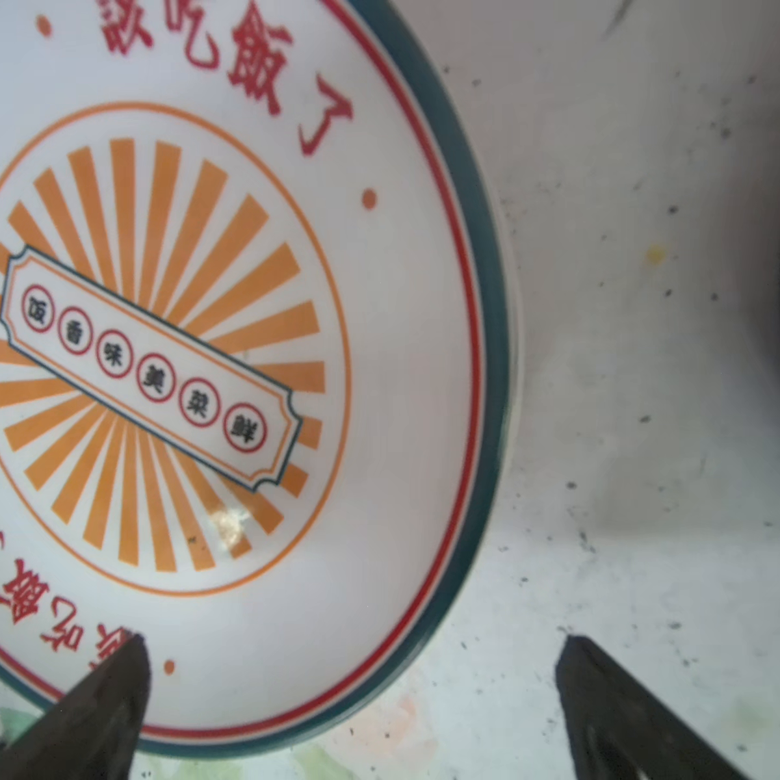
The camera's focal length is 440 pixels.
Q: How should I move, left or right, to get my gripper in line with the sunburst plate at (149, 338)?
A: It's left for the sunburst plate at (149, 338).
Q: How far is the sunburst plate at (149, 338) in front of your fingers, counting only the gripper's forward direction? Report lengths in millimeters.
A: 47 mm from the fingertips.
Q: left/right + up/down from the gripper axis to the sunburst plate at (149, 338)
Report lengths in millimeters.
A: Shift 51 mm to the left and 53 mm up.
